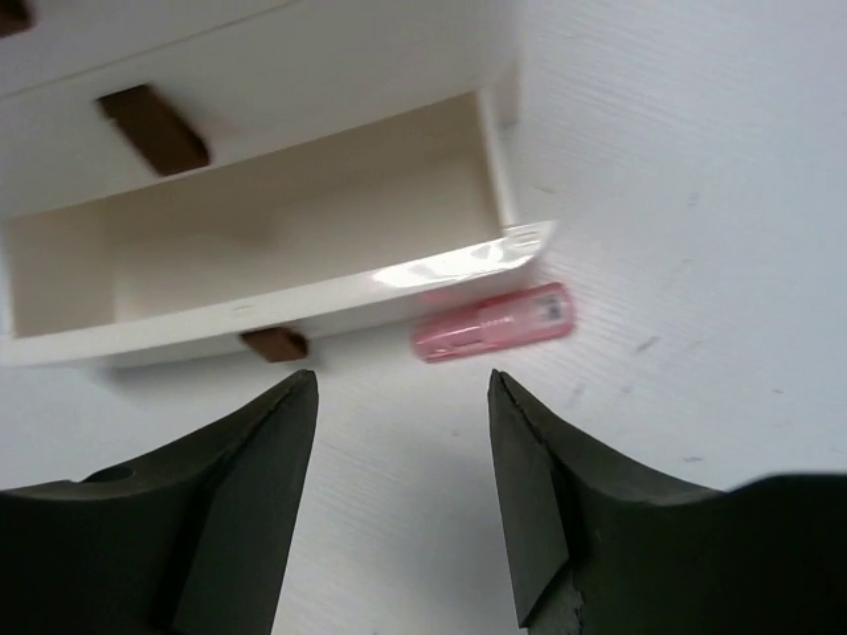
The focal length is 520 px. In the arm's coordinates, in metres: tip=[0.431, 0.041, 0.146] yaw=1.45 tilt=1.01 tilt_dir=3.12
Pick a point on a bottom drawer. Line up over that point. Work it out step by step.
Bottom drawer: at (375, 224)
Where the gripper would land: (450, 384)
Offset right in the image ~ -0.042 m
Offset up in the image ~ 0.090 m
Image right, in the arm's axes = (cos(yaw), sin(yaw)) = (cos(1.45), sin(1.45)) = (0.121, 0.993)
Image up, in the arm's axes = (-sin(yaw), cos(yaw)) = (-0.993, 0.121)
Move = offset right * image right + offset up * image up = -0.042 * (0.121, 0.993) + 0.090 * (-0.993, 0.121) = (-0.094, -0.031) m
Target = tip + move = (0.431, 0.041) + (-0.094, -0.031) = (0.337, 0.010) m
Length of the move = sqrt((-0.094)**2 + (-0.031)**2) = 0.099 m
Lined up to begin with (within 0.02 m)? 0.099 >= 0.02, so no
